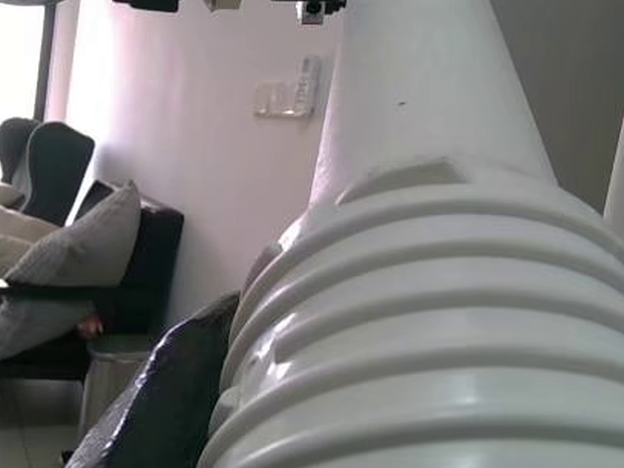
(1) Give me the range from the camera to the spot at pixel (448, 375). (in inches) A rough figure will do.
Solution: 2 in
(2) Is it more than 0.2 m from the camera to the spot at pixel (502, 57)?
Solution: no
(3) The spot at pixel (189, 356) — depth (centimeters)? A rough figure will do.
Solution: 7 cm
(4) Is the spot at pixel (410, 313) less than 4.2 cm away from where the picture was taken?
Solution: no
